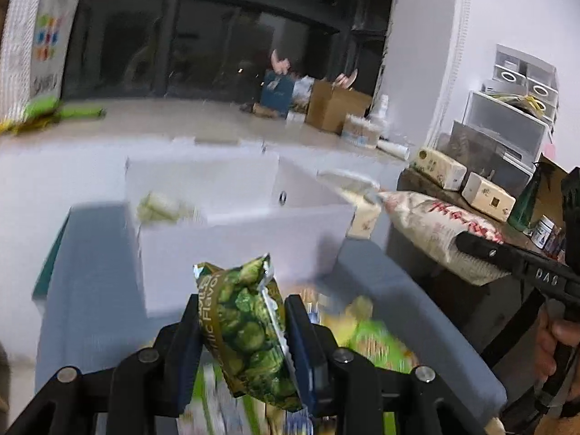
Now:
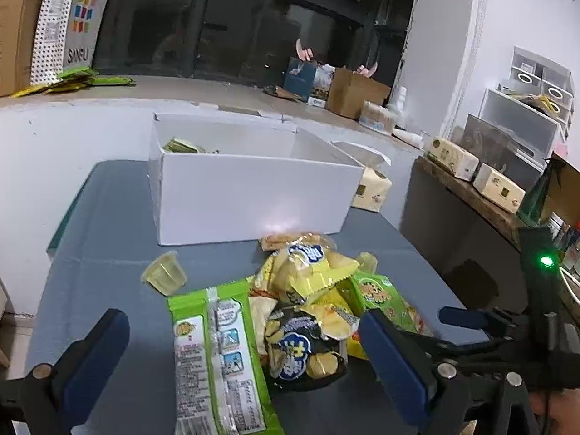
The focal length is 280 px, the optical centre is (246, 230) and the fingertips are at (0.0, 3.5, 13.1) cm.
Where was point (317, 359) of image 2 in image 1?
out of view
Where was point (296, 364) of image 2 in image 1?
out of view
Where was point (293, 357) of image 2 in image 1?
out of view
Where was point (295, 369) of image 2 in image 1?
out of view
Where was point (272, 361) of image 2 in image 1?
out of view
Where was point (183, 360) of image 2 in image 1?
out of view
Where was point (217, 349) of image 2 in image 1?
out of view
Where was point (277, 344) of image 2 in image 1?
[280, 427]
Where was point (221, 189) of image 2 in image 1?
[205, 258]
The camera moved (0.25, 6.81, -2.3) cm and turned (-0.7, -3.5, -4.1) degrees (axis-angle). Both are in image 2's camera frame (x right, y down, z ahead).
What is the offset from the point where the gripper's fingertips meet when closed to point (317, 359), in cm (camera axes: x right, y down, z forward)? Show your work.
Match in image 1: out of view, so can't triangulate
Depth ≈ 18.1 cm
Right of the camera ≈ 5.1 cm
Down from the camera ≈ 9.3 cm
From the fingertips = (right, down, depth) - fingertips = (5.1, 9.3, 18.1) - (0.0, 3.5, 13.1) = (5.1, 5.8, 5.0) cm
Between the fingers? no
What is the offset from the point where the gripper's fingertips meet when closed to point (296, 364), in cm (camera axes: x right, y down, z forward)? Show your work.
Match in image 1: out of view, so can't triangulate
Depth ≈ 18.4 cm
Right of the camera ≈ 3.6 cm
Down from the camera ≈ 9.7 cm
From the fingertips = (right, down, depth) - fingertips = (3.6, 9.7, 18.4) - (0.0, 3.5, 13.1) = (3.6, 6.2, 5.3) cm
Between the fingers? no
